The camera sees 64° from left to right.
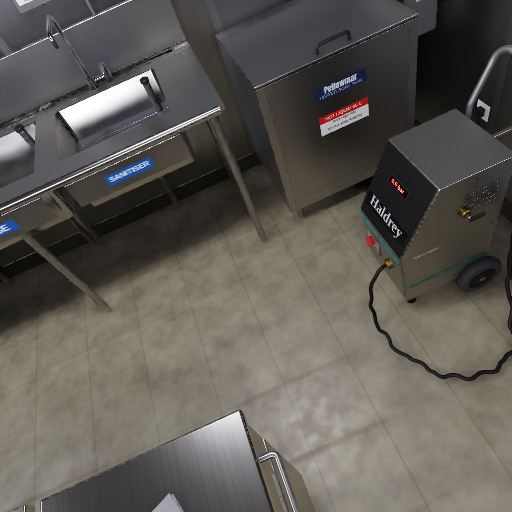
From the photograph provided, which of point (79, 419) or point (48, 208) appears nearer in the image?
point (48, 208)

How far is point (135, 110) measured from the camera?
203.6 cm

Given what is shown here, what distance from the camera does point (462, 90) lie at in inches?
74.69

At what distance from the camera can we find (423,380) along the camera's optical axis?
166.3cm

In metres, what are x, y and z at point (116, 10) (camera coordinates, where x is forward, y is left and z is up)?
(1.815, 0.613, 1.080)

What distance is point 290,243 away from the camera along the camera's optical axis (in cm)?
225.4

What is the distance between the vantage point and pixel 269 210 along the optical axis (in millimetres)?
2441

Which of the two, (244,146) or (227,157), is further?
(244,146)

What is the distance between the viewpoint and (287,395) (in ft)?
5.817

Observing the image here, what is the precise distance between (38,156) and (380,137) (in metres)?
1.564

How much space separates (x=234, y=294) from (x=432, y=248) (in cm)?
101.4

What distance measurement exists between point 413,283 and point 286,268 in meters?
0.683

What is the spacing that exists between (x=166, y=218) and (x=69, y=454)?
140.1cm

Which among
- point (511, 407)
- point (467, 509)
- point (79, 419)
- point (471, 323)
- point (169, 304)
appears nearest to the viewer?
point (467, 509)

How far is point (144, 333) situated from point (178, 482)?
141.0 cm

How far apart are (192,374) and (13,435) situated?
93.9 cm

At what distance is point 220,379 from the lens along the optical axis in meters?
1.898

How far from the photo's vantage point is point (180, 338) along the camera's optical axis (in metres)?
2.084

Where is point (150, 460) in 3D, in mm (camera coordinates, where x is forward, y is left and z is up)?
(859, 219, -425)

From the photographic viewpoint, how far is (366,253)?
2.087 m

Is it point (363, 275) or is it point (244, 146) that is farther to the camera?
point (244, 146)

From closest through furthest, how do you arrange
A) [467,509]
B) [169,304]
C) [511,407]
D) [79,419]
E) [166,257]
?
[467,509], [511,407], [79,419], [169,304], [166,257]

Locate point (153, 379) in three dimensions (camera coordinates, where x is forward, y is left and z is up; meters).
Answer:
(1.989, 0.494, -0.595)
